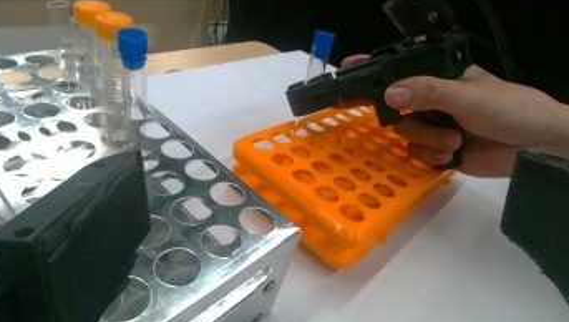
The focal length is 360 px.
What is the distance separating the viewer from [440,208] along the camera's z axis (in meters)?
0.358

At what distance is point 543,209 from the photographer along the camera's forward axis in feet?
0.257

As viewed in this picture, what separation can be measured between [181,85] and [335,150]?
233mm

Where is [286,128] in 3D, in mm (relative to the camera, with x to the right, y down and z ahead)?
(2, -28, 313)

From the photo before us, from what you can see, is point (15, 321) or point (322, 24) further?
point (322, 24)

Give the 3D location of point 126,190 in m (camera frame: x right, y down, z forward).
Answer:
(-0.034, 0.006, 0.079)

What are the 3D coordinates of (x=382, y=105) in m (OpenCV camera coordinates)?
(0.074, -0.042, 0.271)

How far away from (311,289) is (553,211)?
0.190m

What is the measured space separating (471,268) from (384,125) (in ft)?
0.461

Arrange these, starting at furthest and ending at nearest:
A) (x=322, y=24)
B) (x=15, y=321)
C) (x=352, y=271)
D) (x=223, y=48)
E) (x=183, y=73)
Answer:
(x=322, y=24) > (x=223, y=48) > (x=183, y=73) > (x=352, y=271) > (x=15, y=321)

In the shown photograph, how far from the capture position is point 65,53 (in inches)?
10.66

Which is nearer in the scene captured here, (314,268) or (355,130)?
(314,268)

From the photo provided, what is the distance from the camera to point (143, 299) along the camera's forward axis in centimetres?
13.3

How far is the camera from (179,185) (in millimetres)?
189

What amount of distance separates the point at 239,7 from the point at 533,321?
4.664 ft

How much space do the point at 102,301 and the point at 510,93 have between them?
278mm

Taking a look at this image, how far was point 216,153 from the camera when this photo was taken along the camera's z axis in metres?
0.346

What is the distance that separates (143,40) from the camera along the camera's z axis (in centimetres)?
19.7

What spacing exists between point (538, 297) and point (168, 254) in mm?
294

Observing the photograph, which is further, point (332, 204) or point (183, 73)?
point (183, 73)

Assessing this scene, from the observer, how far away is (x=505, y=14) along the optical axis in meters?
0.947

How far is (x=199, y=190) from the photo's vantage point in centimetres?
19.0

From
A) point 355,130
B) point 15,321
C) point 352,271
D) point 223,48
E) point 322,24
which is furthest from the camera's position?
point 322,24
